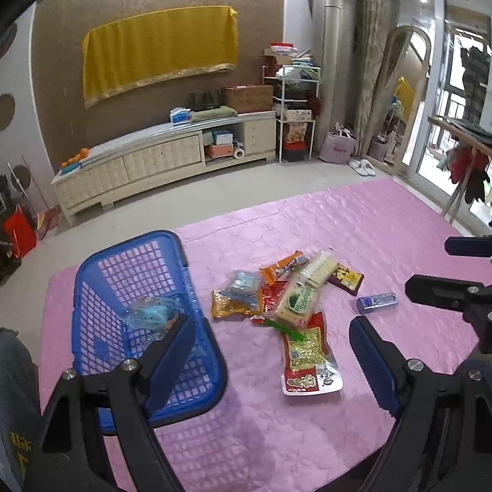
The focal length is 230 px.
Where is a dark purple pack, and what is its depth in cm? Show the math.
Pixel: (347, 278)
Edges: (333, 272), (360, 286)
Apparent size = sqrt((360 - 333)^2 + (286 - 272)^2) = 30 px
True size: about 4.4 cm
Distance from the camera = focal length * true size / apparent size = 230 * 4.4 / 30 = 33.7 cm
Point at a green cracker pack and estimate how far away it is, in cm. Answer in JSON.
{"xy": [298, 302], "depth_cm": 28.0}
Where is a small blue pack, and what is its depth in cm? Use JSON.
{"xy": [376, 301], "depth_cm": 29.3}
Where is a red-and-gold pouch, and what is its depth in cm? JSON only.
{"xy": [309, 359], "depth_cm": 24.2}
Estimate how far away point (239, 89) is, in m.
1.208
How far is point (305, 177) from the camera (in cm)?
149.6
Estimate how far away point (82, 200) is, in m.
1.040
